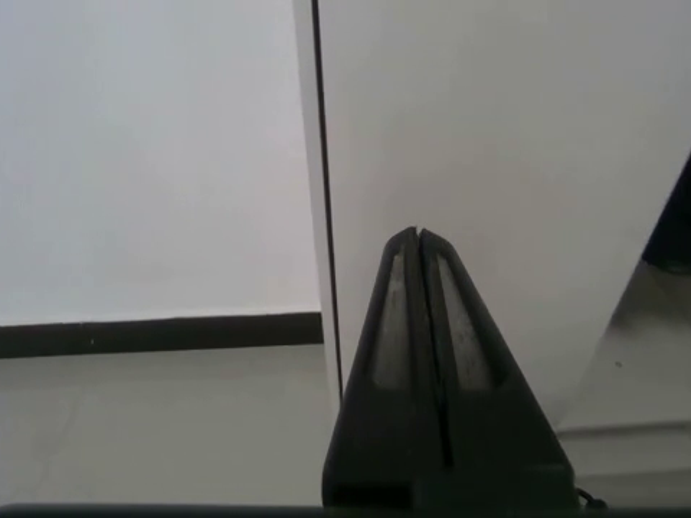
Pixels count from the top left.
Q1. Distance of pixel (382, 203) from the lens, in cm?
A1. I'd say 29.0 cm.

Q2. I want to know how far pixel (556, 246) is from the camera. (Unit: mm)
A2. 326 mm or so.

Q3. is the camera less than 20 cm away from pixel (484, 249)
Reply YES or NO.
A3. NO.

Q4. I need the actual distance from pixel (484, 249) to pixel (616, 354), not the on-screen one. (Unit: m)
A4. Close to 0.387 m.

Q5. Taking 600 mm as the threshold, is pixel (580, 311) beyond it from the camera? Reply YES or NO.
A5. NO.

